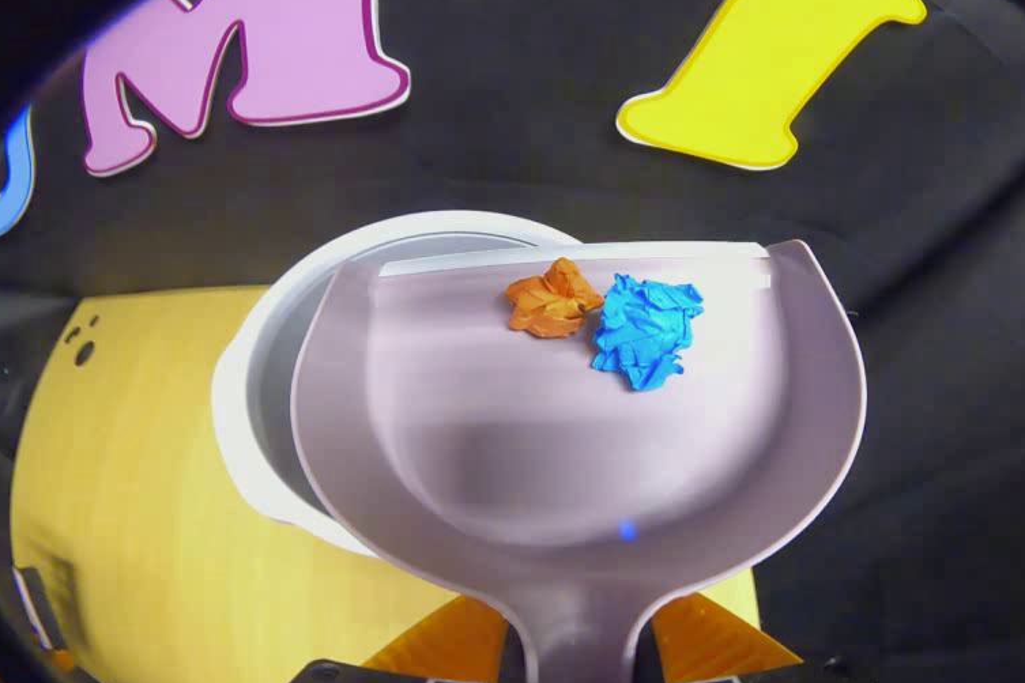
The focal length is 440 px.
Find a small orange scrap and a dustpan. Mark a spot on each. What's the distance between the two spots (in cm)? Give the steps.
Small orange scrap: pixel (553, 300), depth ≈ 16.2 cm
Dustpan: pixel (565, 493), depth ≈ 14.8 cm
Offset across the image ≈ 7.9 cm
Depth offset = 16.2 - 14.8 = 1.4 cm
Total distance = sqrt(offset across the image^2 + depth offset^2) = sqrt(7.9^2 + 1.4^2) = 8.0 cm
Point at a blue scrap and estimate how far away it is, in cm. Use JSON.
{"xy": [637, 343], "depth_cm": 15.5}
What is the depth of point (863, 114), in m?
0.170
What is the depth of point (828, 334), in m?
0.140
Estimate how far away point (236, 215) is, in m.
0.239
